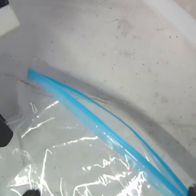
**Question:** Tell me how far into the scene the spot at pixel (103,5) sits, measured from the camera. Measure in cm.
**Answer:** 28.0 centimeters.

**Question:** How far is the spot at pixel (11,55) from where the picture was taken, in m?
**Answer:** 0.299 meters.

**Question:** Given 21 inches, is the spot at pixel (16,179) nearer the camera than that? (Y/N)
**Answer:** Y.

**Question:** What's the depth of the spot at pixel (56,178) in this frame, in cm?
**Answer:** 23.8 centimeters.

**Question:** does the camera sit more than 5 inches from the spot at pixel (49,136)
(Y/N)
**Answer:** Y.

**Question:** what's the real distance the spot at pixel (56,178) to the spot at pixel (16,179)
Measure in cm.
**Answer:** 4.6 centimeters.

